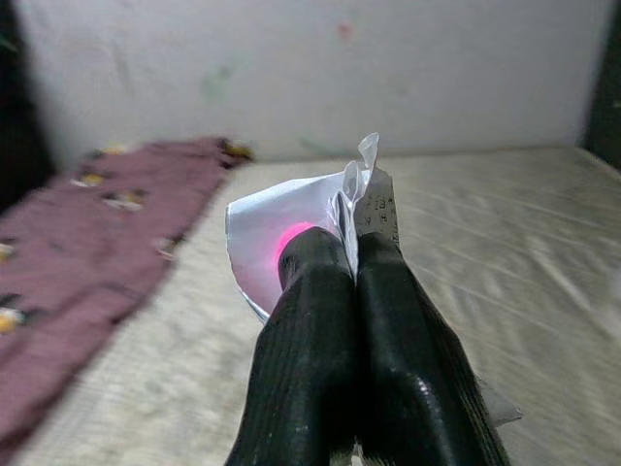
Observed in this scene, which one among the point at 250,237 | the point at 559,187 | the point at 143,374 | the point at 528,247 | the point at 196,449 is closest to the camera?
the point at 250,237

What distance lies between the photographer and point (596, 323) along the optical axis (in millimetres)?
596

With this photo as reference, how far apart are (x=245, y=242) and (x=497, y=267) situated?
0.717 metres

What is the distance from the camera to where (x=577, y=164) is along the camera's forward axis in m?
1.030

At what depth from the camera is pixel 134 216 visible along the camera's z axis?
3.381 feet

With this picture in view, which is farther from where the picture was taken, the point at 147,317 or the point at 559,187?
the point at 559,187

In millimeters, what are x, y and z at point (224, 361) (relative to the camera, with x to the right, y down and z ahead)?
(-131, 201, 609)

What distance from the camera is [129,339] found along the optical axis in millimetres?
676

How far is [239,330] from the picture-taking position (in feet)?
2.170

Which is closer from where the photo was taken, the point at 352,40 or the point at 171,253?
the point at 171,253

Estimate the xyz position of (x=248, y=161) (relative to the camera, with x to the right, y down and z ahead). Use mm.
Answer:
(-206, -237, 1342)

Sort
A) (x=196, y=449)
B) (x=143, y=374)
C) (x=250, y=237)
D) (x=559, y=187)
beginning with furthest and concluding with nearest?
(x=559, y=187), (x=143, y=374), (x=196, y=449), (x=250, y=237)

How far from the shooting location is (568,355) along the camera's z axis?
0.552m

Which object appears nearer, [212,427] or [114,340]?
[212,427]

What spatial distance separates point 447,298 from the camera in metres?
0.673

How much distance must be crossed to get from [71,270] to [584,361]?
0.950m

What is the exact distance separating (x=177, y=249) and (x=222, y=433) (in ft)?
1.607

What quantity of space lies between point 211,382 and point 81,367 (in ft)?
0.718

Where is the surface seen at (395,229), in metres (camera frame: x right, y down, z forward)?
(0.025, 0.000, 0.116)

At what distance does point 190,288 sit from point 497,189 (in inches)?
29.87

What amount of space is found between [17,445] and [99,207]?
2.268 feet

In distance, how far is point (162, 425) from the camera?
52.6 centimetres

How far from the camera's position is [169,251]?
88.5 centimetres
